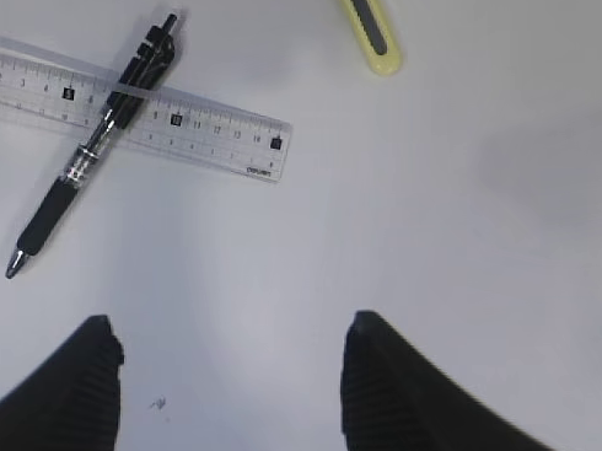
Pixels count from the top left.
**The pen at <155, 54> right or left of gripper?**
left

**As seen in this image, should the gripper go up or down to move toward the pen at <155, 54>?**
up

